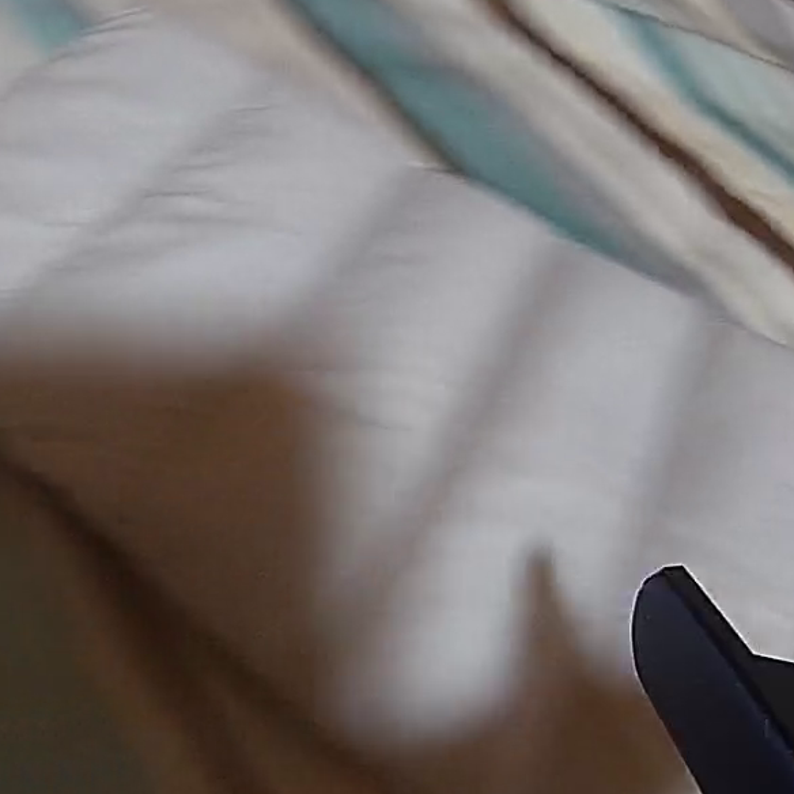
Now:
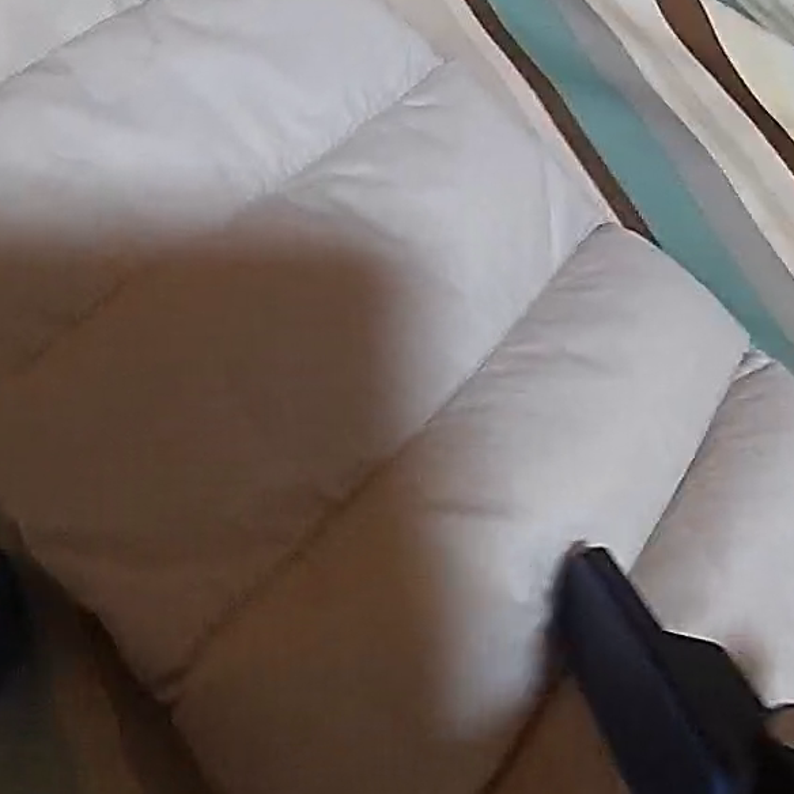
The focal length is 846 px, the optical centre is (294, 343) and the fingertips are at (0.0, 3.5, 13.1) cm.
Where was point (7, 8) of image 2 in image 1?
out of view
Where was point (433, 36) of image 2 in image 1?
[262, 55]
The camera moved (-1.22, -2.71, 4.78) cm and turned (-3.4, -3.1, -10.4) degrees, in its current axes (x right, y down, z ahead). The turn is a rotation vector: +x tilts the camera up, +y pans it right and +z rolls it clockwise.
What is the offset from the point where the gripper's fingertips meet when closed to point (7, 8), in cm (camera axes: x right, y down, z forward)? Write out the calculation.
In image 1: out of view, so can't triangulate
Depth ≈ 18.7 cm
Right of the camera ≈ -7.0 cm
Down from the camera ≈ -8.2 cm
From the fingertips = (right, down, depth) - fingertips = (-7.0, -8.2, 18.7) - (0.0, 3.5, 13.1) = (-7.0, -11.7, 5.6) cm
Between the fingers? no
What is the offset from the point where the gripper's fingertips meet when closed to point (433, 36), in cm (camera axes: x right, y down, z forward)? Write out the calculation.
In image 1: (262, 55)
Lens distortion: too large to triangulate
Depth ≈ 21.7 cm
Right of the camera ≈ 3.8 cm
Down from the camera ≈ -8.4 cm
From the fingertips = (right, down, depth) - fingertips = (3.8, -8.4, 21.7) - (0.0, 3.5, 13.1) = (3.8, -11.9, 8.6) cm
Between the fingers? no
